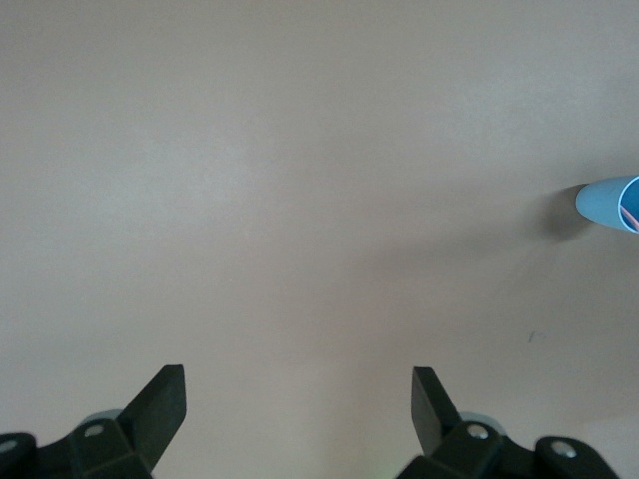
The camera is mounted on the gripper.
Q: Compare the blue cup seen at (609, 204) with point (479, 345): which one is closer to the camera? Answer in a sentence.
A: When the blue cup seen at (609, 204) and point (479, 345) are compared by distance to the camera, the closer is the blue cup seen at (609, 204).
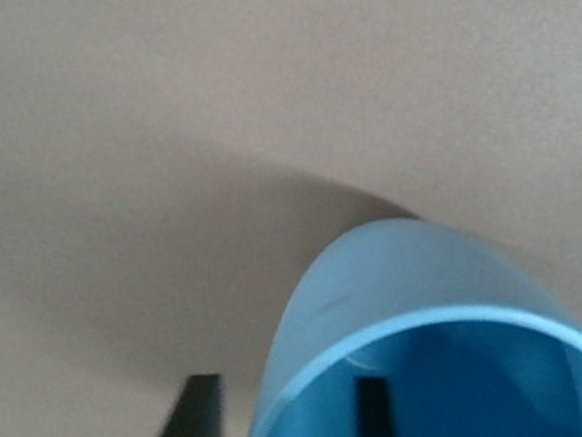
Q: Compare the blue cup seen at (365, 276) with point (27, 60): which one is closer to the camera? Answer in a sentence.
A: When the blue cup seen at (365, 276) and point (27, 60) are compared by distance to the camera, the closer is the blue cup seen at (365, 276).
